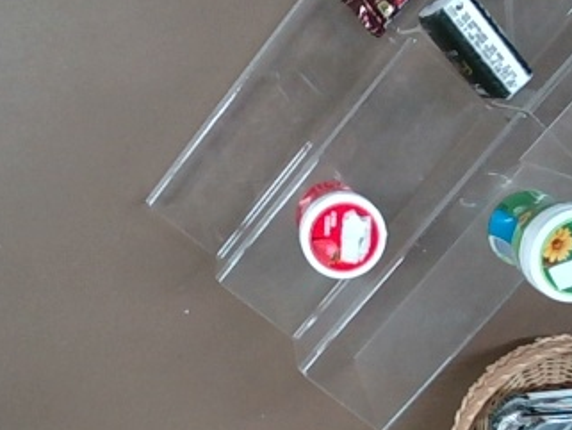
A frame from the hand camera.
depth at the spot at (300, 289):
59.4 cm
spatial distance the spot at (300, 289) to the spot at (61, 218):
20.7 cm
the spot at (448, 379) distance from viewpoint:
63.2 cm
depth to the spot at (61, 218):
58.8 cm
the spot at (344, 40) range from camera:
57.0 cm
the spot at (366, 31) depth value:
56.6 cm
